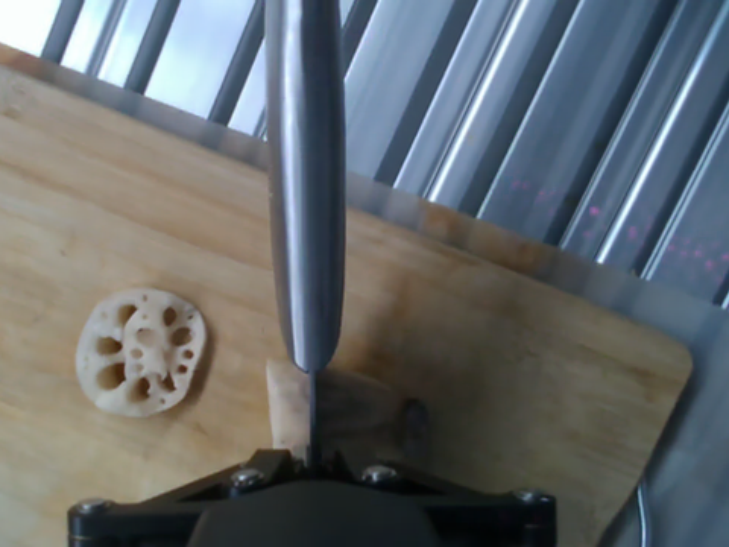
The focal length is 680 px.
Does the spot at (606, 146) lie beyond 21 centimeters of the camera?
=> Yes
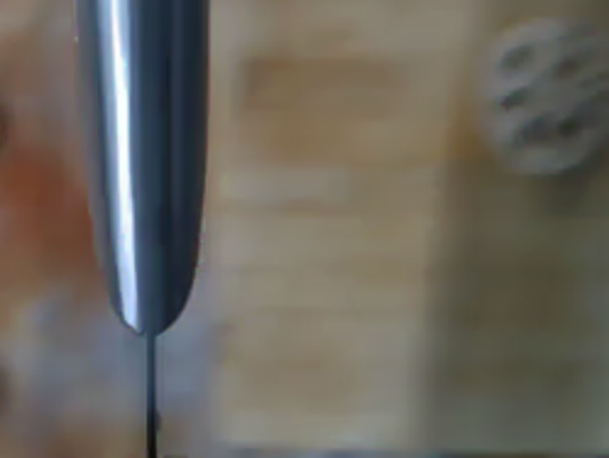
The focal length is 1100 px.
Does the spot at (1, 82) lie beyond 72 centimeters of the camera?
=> No
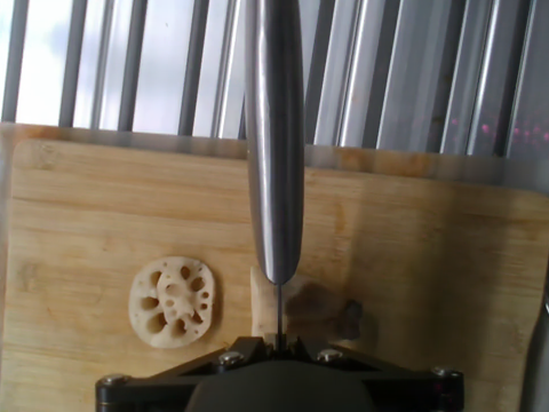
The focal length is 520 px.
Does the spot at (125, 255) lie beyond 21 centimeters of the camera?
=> Yes
